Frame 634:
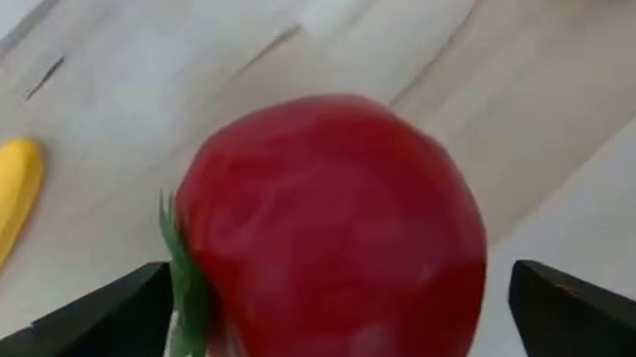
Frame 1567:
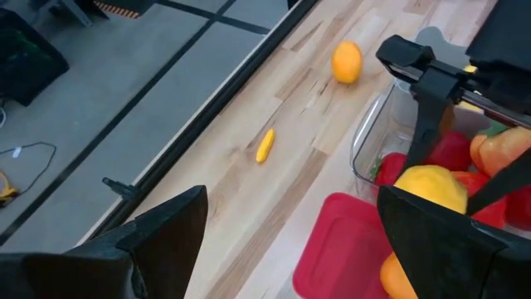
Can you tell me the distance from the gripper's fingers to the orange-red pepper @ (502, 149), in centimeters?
Approximately 27.7 cm
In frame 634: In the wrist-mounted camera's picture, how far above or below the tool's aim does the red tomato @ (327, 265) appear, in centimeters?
1.9 cm up
